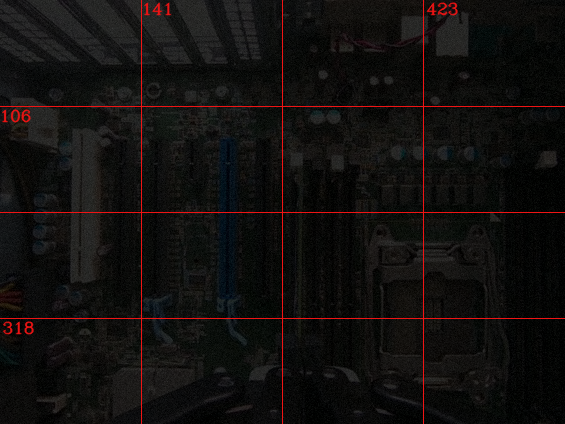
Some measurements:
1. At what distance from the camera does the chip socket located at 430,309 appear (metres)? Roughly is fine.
0.20
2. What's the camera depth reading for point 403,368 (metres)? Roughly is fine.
0.20
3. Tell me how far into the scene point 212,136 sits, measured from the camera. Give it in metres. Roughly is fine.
0.21
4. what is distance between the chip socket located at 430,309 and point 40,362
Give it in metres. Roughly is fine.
0.22
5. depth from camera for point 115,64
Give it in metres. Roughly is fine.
0.20
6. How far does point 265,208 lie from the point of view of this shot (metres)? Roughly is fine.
0.20
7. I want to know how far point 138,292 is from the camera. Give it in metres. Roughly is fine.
0.20
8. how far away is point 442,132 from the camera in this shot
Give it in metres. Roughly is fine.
0.20
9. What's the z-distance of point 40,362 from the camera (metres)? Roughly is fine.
0.19
